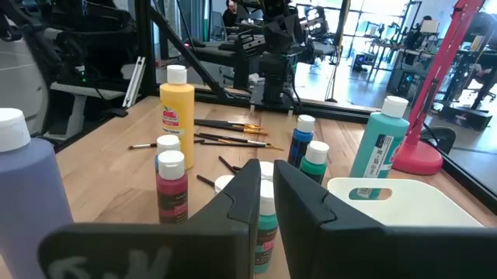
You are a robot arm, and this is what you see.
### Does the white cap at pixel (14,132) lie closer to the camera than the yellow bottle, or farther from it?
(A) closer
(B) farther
A

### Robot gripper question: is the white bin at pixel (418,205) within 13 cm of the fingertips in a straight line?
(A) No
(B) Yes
A

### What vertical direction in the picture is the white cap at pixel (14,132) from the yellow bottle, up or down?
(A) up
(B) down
B

